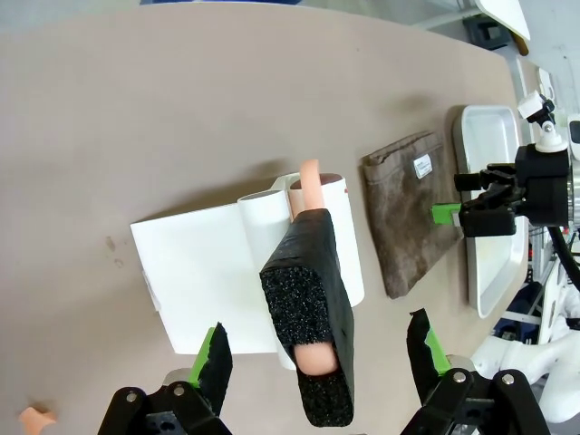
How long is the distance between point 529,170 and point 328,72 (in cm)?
23.5

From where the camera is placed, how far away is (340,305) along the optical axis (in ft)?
0.444

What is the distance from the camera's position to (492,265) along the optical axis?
21.98 inches

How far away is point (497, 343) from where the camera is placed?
0.720m

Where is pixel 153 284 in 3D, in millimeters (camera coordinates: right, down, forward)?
(-95, 43, 214)

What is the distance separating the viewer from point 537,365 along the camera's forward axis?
599 mm

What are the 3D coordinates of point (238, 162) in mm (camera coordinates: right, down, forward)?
(-40, -47, 253)

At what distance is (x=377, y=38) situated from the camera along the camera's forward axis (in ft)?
1.123

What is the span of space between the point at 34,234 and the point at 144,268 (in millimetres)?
82

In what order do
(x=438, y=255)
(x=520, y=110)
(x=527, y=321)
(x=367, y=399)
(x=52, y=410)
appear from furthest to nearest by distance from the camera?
(x=527, y=321), (x=438, y=255), (x=367, y=399), (x=520, y=110), (x=52, y=410)

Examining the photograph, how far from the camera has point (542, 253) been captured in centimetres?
144.9

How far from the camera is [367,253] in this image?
0.341 metres

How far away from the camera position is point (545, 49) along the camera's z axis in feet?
7.177

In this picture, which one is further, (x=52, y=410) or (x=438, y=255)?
(x=438, y=255)

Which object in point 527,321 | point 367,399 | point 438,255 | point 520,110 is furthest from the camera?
point 527,321

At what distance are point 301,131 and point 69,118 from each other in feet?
0.626

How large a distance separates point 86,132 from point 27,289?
0.370ft

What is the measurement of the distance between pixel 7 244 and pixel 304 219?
19.2cm

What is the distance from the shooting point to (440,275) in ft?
1.437

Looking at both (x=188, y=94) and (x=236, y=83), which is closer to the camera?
(x=188, y=94)

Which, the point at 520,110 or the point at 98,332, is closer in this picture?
the point at 98,332

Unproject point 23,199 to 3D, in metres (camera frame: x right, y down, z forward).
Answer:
(-0.173, -0.015, 0.163)

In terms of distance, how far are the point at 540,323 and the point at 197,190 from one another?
2.196 m
